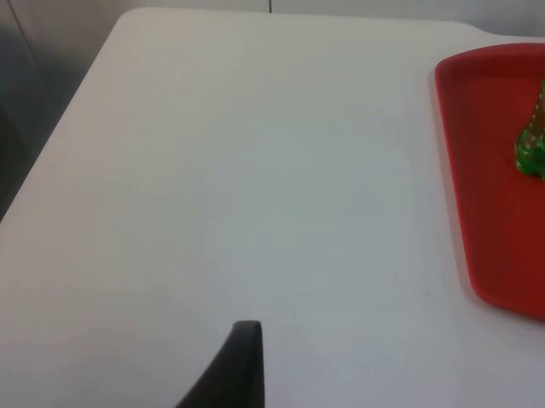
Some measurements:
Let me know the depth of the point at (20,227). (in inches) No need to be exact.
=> 20 in
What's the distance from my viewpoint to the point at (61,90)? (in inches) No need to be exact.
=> 35 in
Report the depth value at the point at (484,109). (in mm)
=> 606 mm
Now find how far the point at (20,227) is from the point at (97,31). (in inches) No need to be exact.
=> 17 in
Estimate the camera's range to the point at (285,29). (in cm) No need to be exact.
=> 72 cm
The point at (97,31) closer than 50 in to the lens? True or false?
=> true
